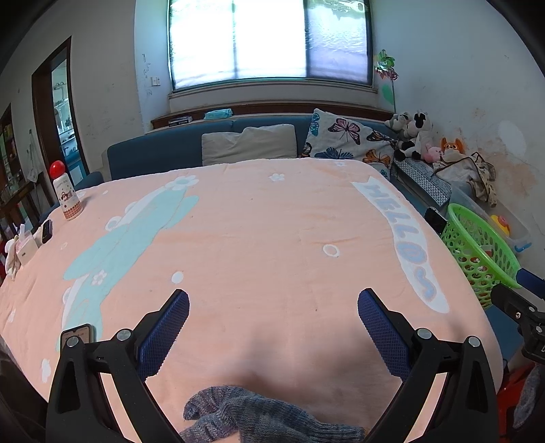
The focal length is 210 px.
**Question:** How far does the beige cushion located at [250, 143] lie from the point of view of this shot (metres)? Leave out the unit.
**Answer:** 1.145

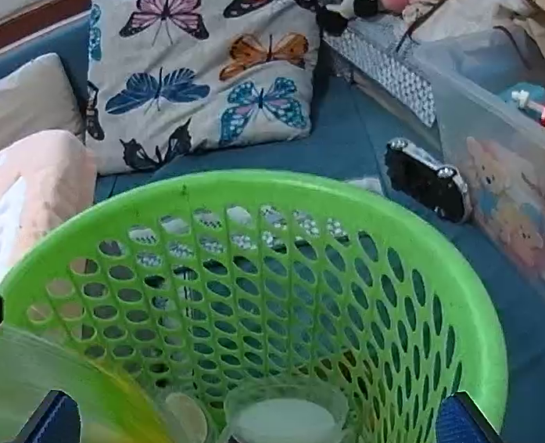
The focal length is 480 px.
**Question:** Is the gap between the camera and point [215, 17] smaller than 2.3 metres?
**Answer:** yes

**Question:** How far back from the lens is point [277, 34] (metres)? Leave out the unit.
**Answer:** 1.129

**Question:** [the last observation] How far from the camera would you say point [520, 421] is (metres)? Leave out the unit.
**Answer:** 0.434

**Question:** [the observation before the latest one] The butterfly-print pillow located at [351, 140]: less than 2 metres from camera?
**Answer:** yes

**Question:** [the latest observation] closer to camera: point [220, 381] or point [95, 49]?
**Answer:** point [220, 381]

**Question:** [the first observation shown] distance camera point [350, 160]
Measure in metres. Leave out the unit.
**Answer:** 0.611

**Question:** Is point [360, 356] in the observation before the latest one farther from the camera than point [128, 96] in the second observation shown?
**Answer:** no

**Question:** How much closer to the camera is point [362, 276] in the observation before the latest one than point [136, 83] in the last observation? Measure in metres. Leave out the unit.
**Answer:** 0.837

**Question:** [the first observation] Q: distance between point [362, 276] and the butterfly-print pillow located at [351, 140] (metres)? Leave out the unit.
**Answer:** 1.100

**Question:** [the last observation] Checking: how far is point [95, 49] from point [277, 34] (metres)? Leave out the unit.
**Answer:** 0.458

